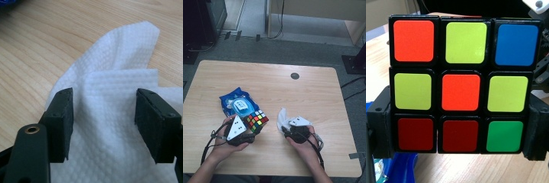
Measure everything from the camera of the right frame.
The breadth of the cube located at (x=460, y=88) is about 6 cm.
